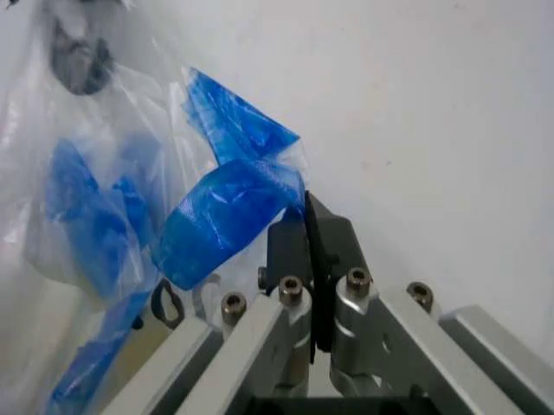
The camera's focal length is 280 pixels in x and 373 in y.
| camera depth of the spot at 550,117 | 0.214 m |
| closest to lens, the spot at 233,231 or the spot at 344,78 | the spot at 233,231 |
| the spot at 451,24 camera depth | 0.208 m |
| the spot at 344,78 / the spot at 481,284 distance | 0.174 m |
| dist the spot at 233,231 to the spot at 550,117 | 0.254 m |
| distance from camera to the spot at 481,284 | 0.236 m |
